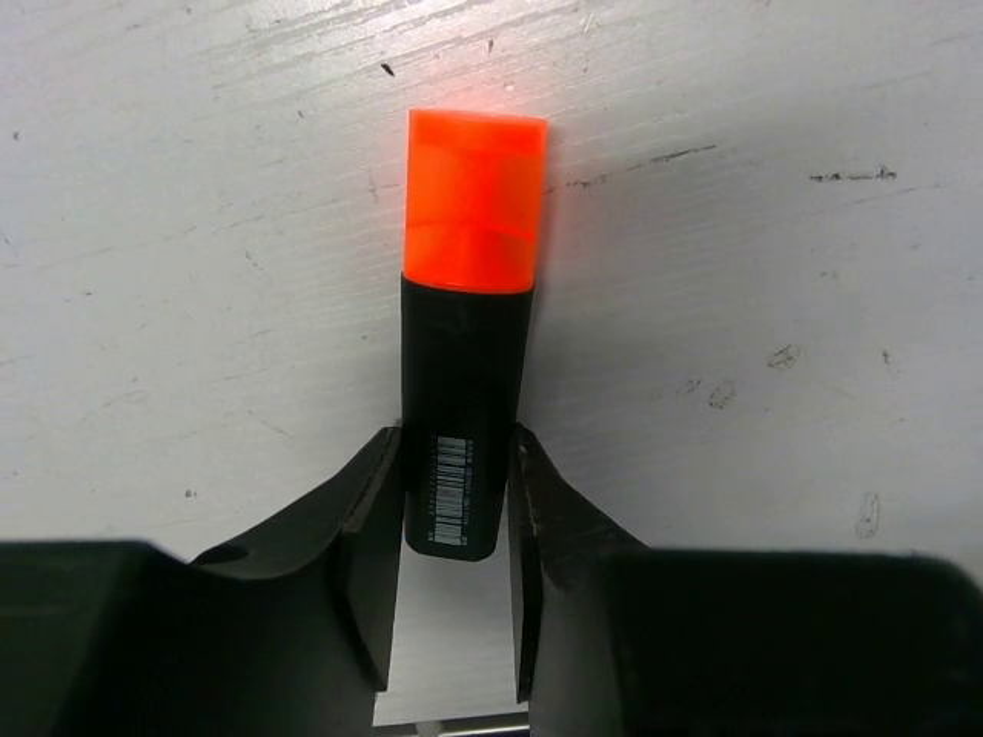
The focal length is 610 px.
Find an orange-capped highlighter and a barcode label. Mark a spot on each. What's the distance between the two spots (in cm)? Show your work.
Orange-capped highlighter: at (476, 165), depth ≈ 11.0 cm
Barcode label: at (452, 452), depth ≈ 13.9 cm
Gap in the image plane ≈ 5.6 cm
Depth gap = 13.9 − 11.0 = 2.9 cm
Distance = √(gap in the image plane² + depth gap²) = √(5.6² + 2.9²) = 6.3 cm
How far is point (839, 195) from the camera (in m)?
0.120
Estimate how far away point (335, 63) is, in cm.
11.8
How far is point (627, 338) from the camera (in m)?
0.137
